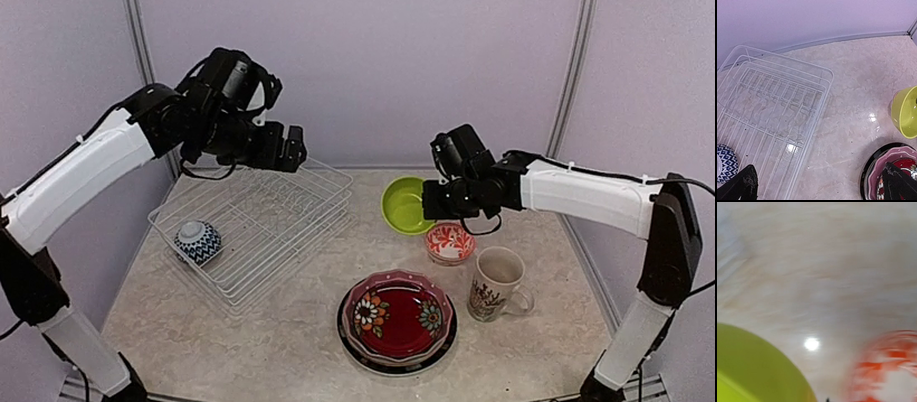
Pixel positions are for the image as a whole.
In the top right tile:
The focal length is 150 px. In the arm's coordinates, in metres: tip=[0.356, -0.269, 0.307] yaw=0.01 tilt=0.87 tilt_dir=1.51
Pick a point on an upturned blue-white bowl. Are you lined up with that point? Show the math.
Upturned blue-white bowl: at (720, 163)
Spot straight below the gripper: (810, 164)
Gap right in the image ≈ -0.228 m
Gap up in the image ≈ -0.014 m
Image right, in the arm's axes = (cos(yaw), sin(yaw)) = (cos(0.01), sin(0.01)) = (1.000, 0.010)
Image up, in the arm's axes = (-sin(yaw), cos(yaw)) = (-0.010, 1.000)
Move = gap right × image right + gap up × image up = -0.228 × (1.000, 0.010) + (-0.014) × (-0.010, 1.000) = (-0.228, -0.016) m
Goal = tip + move = (0.356, -0.269) + (-0.228, -0.016) = (0.128, -0.285) m
Length of the move = √((-0.228)² + (-0.016)²) = 0.229 m
Lined up (within 0.02 m)? 0.229 ≥ 0.02, so no
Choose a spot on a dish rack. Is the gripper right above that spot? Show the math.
Dish rack: at (775, 108)
Spot straight below the gripper: (810, 164)
Gap right in the image ≈ -0.104 m
Gap up in the image ≈ 0.163 m
Image right, in the arm's axes = (cos(yaw), sin(yaw)) = (cos(0.01), sin(0.01)) = (1.000, 0.010)
Image up, in the arm's axes = (-sin(yaw), cos(yaw)) = (-0.010, 1.000)
Move = gap right × image right + gap up × image up = -0.104 × (1.000, 0.010) + 0.163 × (-0.010, 1.000) = (-0.106, 0.162) m
Goal = tip + move = (0.356, -0.269) + (-0.106, 0.162) = (0.250, -0.107) m
Length of the move = √((-0.106)² + 0.162²) = 0.194 m
Lined up (within 0.02 m)? 0.194 ≥ 0.02, so no
